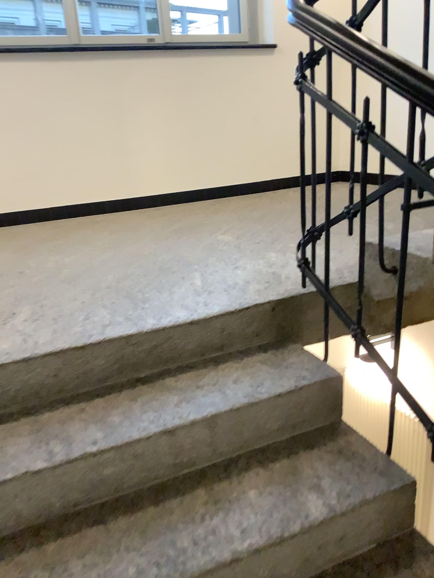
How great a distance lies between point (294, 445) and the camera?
4.52 feet

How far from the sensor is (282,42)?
3768 millimetres

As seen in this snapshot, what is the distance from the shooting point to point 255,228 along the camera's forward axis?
268 cm

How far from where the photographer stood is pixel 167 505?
1165 mm

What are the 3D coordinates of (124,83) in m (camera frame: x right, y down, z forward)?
(-0.64, -1.39, 3.34)

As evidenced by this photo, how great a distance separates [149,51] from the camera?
3.34 meters

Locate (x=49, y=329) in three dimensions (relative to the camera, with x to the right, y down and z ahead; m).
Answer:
(-0.52, 0.15, 1.50)

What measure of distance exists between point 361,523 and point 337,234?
4.40ft

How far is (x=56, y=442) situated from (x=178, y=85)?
295 centimetres

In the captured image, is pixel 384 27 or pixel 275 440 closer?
pixel 275 440

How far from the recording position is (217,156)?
3.76m

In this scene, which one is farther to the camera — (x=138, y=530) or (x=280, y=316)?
(x=280, y=316)

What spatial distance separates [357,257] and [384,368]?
340mm

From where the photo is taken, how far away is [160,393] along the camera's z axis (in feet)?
4.52

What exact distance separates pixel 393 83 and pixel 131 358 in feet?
3.35

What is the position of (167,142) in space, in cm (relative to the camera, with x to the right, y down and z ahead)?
(-36, -105, 358)

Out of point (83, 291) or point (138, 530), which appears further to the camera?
point (83, 291)

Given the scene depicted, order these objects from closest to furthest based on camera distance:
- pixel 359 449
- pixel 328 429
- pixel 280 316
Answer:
pixel 359 449, pixel 328 429, pixel 280 316

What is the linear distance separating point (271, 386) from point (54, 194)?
252 cm

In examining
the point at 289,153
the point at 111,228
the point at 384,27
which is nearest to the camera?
the point at 111,228

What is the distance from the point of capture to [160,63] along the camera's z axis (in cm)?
339

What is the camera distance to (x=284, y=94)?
3.82 m

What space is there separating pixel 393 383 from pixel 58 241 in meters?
2.04
